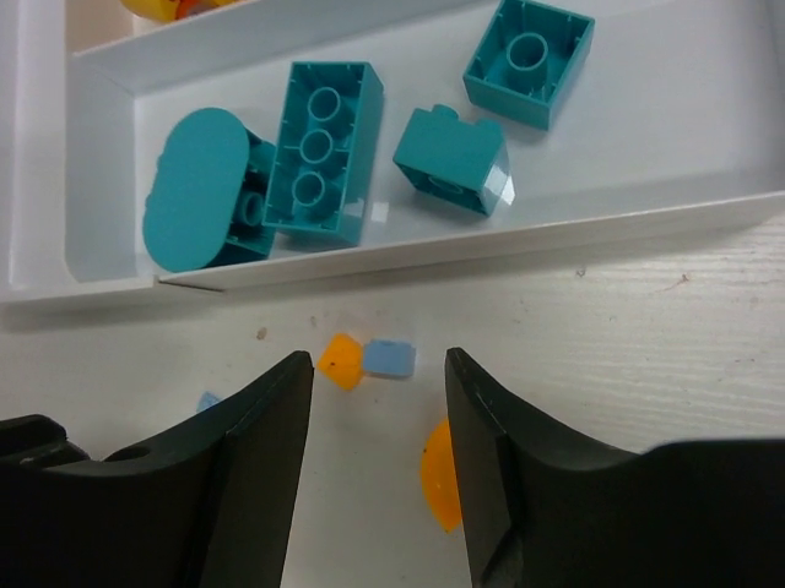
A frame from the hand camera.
Moving rightward in the image from the tiny light blue brick @ (450,158), is the gripper heading toward or away from the light blue lego @ (317,195)?
=> away from
Which way in the image would the tiny light blue brick @ (450,158) need to slide to cover the light blue lego @ (317,195), right or left?
=> left
Going left to right through the image, is the orange brick @ (339,364) the first of the small blue lego @ (205,201) and the orange brick @ (339,364) you would count?
=> no
